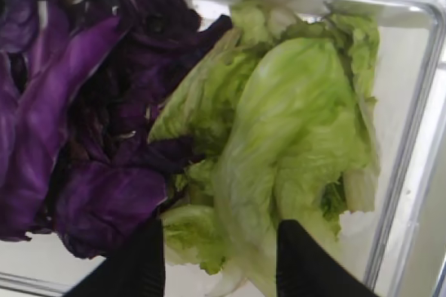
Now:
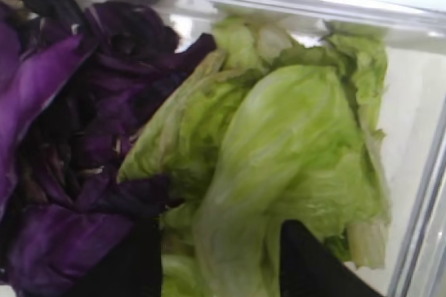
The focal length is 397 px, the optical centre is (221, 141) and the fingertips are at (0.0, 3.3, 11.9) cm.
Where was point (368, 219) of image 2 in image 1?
[361, 169]
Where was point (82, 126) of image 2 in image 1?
[120, 94]
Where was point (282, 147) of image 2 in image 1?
[287, 104]
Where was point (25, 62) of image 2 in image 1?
[74, 37]
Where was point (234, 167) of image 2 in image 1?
[248, 123]
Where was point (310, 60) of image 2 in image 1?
[312, 34]
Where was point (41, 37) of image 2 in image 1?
[86, 17]
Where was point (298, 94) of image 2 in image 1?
[301, 61]
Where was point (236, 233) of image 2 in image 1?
[249, 181]
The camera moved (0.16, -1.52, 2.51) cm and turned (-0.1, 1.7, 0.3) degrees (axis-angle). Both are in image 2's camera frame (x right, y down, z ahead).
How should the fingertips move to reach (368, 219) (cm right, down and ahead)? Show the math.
In image 1: (361, 169)
Lens distortion: small
Without the rotation = (361, 169) rotated by (0.1, -1.7, -0.3) degrees = (348, 167)
Shift in y = 167 - 219 = -52 px
Pixels from centre = 167 - 141 = 26 px
Depth = (focal length × move down - pixels from centre × move ahead) / shift = (397 × (-1.52) - 26 × 2.51) / (-52) = (-603.44 - 65.26) / (-52) = -668.7 / (-52) = 12.9 cm
Right of the camera = (x - centre x) × depth / focal length = (368 - 221) × 12.9 / 397 = 4.8 cm
Down from the camera = (y - centre y) × depth / focal length = (219 - 141) × 12.9 / 397 = 2.5 cm
Offset = (right, down, depth) - fingertips = (4.8, 2.5, 12.9) - (0.0, 3.3, 11.9) = (4.8, -0.8, 1.0) cm
Between the fingers? maybe
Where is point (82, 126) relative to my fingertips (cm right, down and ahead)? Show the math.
In image 1: (120, 94)
Lens distortion: small
Without the rotation = (120, 94) rotated by (0.1, -1.7, -0.3) degrees = (107, 93)
Shift in y = 93 - 126 = -33 px
Pixels from centre = 93 - 141 = -48 px
Depth = (focal length × move down - pixels from centre × move ahead) / shift = (397 × (-1.52) - (-48) × 2.51) / (-33) = (-603.44 - (-120.48)) / (-33) = -482.96 / (-33) = 14.6 cm
Right of the camera = (x - centre x) × depth / focal length = (82 - 221) × 14.6 / 397 = -5.1 cm
Down from the camera = (y - centre y) × depth / focal length = (126 - 141) × 14.6 / 397 = -0.6 cm
Offset = (right, down, depth) - fingertips = (-5.1, -0.6, 14.6) - (0.0, 3.3, 11.9) = (-5.1, -3.9, 2.7) cm
Between the fingers? no
